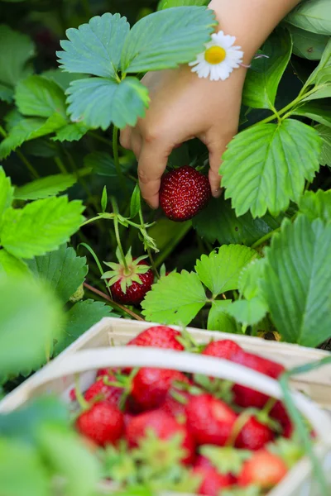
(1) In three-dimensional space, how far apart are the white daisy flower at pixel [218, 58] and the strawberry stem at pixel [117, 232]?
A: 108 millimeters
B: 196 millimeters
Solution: A
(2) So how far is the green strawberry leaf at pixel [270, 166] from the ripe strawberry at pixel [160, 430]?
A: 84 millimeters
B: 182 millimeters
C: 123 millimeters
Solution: B
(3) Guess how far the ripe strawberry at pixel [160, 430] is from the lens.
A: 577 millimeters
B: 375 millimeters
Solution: B
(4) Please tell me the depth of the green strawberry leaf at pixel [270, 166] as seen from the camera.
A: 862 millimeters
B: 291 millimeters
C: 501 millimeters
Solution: C
